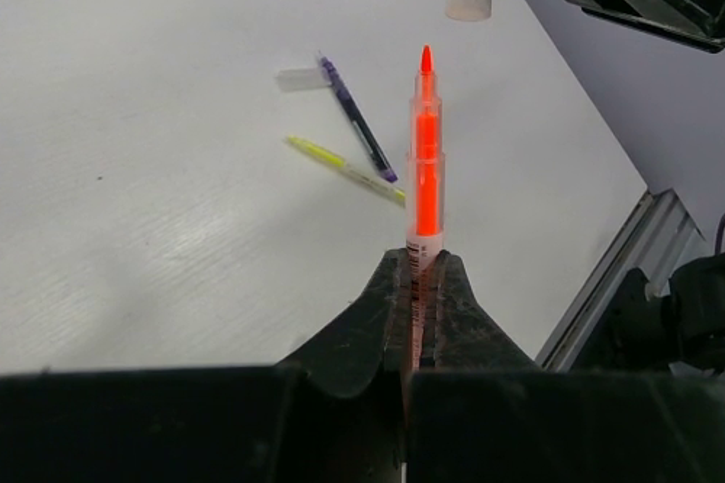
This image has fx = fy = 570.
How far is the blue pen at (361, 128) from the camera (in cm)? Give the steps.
Real span ≈ 11.9 cm
Edges: (320, 55), (391, 181)
Apparent span = √((391 − 320)² + (181 − 55)²) = 145 px
Distance from the camera = focal length × real span ÷ apparent span = 570 × 11.9 ÷ 145 = 46.8 cm
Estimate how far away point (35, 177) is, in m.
0.29
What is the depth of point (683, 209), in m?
0.79
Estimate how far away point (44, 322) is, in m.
0.27
